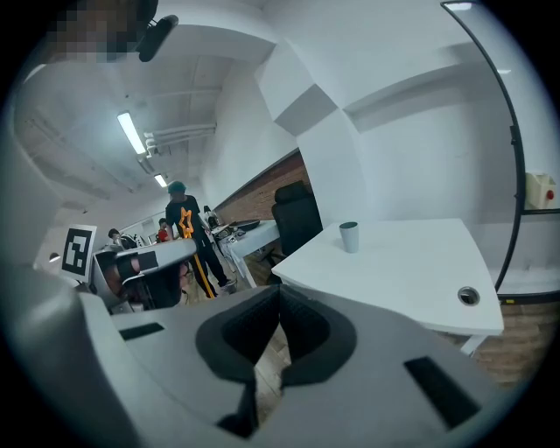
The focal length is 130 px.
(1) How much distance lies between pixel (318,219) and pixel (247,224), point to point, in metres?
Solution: 0.92 m
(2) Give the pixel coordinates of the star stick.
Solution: not found
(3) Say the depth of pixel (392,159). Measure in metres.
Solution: 0.64 m
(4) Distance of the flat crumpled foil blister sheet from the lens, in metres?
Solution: not found
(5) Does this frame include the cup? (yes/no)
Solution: yes
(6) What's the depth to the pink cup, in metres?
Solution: can't see any pink cup
